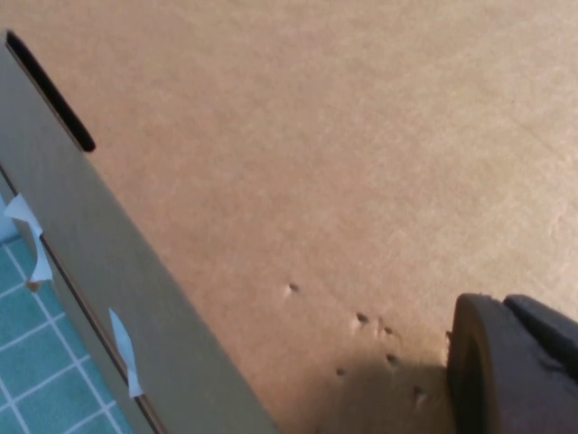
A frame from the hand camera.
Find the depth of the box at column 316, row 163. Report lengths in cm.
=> 14.7 centimetres
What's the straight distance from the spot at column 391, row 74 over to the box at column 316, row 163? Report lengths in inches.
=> 1.8 inches
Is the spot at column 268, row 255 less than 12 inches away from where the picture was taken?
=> Yes
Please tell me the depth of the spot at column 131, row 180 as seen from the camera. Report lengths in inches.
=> 5.3 inches
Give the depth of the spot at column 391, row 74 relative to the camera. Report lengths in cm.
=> 17.2 centimetres
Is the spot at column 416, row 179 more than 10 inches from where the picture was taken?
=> No
